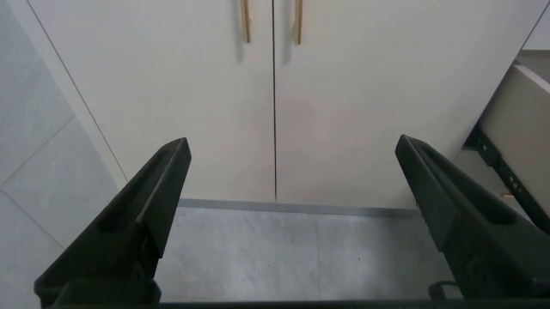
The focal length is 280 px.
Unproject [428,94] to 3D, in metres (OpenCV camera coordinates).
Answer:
(0.292, -0.117, 0.518)

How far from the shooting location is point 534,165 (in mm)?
434

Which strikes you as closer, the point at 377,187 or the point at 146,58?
the point at 146,58

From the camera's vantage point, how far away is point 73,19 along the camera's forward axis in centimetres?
47.0

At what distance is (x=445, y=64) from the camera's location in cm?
47.4

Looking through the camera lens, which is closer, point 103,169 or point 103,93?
point 103,93

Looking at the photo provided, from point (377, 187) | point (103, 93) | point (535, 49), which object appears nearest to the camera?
point (535, 49)

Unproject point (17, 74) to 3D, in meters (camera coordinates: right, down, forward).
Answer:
(-0.456, -0.146, 0.484)

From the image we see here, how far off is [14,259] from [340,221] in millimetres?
791

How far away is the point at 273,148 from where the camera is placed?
2.119 feet

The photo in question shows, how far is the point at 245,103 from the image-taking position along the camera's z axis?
56.4cm

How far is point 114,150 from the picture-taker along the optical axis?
69.1 cm

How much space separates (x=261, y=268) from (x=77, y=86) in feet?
2.058

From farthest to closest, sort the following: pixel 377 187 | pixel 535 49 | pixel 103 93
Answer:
pixel 377 187, pixel 103 93, pixel 535 49

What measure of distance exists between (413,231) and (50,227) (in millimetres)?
942

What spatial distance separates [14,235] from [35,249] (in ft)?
0.189

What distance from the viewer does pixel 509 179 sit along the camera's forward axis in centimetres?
48.4

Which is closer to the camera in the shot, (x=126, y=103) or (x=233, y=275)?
(x=126, y=103)

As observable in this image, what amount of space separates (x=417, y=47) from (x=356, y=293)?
0.596 m

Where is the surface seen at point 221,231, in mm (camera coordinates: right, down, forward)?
(-165, 236, 870)

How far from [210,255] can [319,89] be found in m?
0.570

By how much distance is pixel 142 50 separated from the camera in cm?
50.0

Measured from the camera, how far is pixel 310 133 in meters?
0.606
